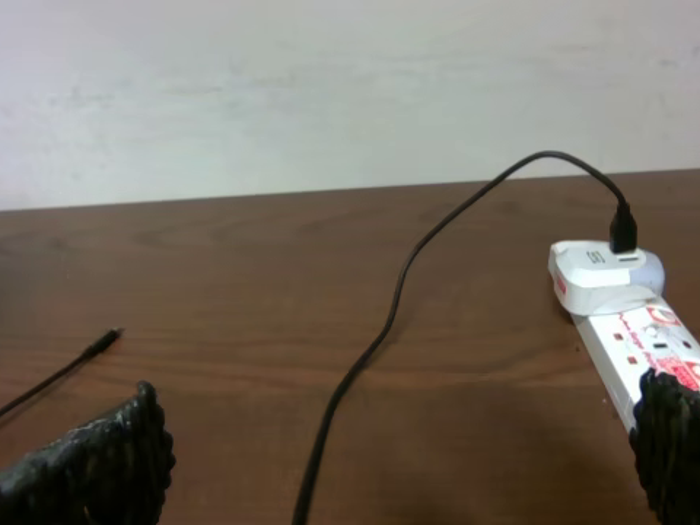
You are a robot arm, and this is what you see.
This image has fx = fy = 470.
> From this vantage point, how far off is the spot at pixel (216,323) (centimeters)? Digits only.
40.9
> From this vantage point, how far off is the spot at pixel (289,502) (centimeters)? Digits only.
26.1
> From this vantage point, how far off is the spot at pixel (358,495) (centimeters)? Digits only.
25.8
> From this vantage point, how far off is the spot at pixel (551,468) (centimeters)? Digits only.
25.3
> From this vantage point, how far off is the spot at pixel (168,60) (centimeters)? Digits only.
55.9
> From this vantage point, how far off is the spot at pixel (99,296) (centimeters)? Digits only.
47.2
